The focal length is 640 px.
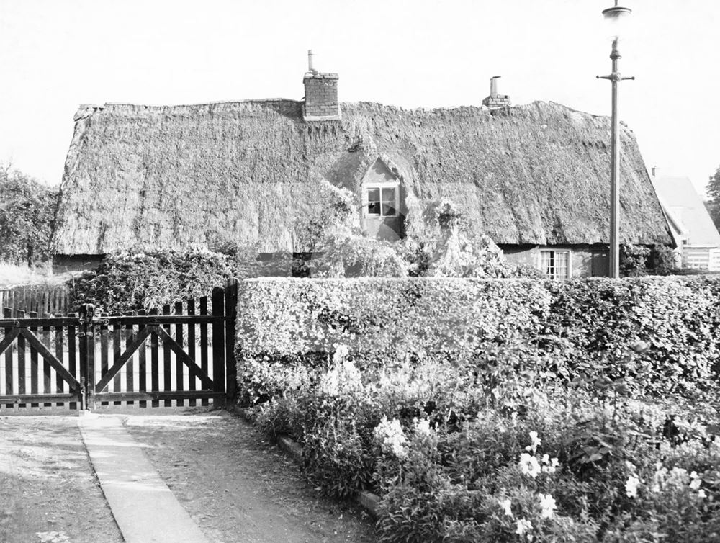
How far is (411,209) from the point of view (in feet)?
62.5

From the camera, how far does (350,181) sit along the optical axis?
19.8 meters

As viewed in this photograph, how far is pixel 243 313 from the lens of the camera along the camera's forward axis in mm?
7762

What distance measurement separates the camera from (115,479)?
5.66 meters

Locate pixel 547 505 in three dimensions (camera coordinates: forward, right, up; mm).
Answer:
(3430, 1004, -1250)

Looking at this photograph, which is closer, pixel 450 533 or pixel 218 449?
pixel 450 533

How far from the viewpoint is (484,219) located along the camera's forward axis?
20.2 meters

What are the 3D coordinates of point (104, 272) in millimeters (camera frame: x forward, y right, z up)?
(15992, -6386, -27)

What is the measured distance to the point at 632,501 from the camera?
3729 mm

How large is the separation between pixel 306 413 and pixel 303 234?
13156 millimetres

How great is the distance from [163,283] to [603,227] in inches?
537

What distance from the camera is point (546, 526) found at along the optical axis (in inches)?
136

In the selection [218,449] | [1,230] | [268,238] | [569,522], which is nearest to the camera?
[569,522]

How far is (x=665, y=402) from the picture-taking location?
6340 millimetres

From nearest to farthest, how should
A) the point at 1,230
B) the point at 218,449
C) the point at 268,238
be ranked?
the point at 218,449, the point at 268,238, the point at 1,230

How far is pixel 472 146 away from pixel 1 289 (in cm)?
1530

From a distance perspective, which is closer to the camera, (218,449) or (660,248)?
(218,449)

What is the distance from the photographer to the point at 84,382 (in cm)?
784

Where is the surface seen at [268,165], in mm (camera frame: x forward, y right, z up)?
(20828, -2983, 3451)

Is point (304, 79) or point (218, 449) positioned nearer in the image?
point (218, 449)

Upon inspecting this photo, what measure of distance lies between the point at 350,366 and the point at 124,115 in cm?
1878

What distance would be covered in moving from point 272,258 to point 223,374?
1112 cm

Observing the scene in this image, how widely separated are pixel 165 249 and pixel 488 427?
13.4m
